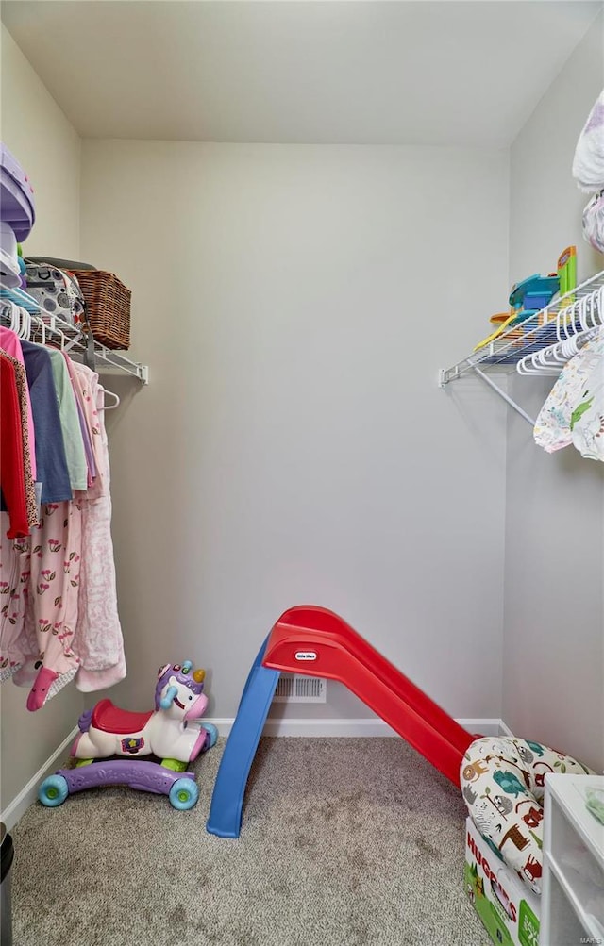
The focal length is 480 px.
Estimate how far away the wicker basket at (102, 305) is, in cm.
170.4
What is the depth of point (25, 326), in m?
1.31
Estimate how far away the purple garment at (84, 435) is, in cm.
144.2
